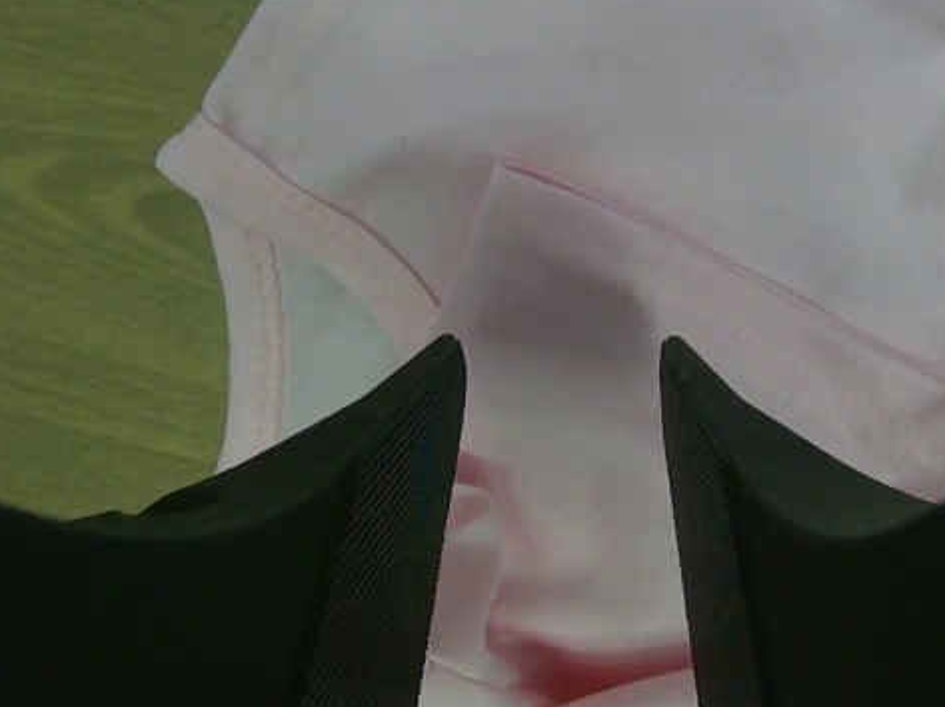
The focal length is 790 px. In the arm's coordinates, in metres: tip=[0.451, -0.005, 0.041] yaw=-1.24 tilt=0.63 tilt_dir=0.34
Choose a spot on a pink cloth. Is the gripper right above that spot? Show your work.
Pink cloth: at (814, 72)
Spot straight below the gripper: (562, 320)
Gap right in the picture ~ 0.050 m
Gap up in the picture ~ 0.051 m
Picture right, in the arm's axes = (cos(yaw), sin(yaw)) = (cos(-1.24), sin(-1.24)) = (0.325, -0.946)
Picture up, in the arm's axes = (-sin(yaw), cos(yaw)) = (0.946, 0.325)
Move = gap right * picture right + gap up * picture up = 0.050 * (0.325, -0.946) + 0.051 * (0.946, 0.325) = (0.064, -0.031) m
New position = tip + move = (0.451, -0.005) + (0.064, -0.031) = (0.515, -0.036) m
Distance to move = sqrt(0.064**2 + (-0.031)**2) = 0.071 m
Lined up (within 0.02 m)? 0.071 >= 0.02, so no
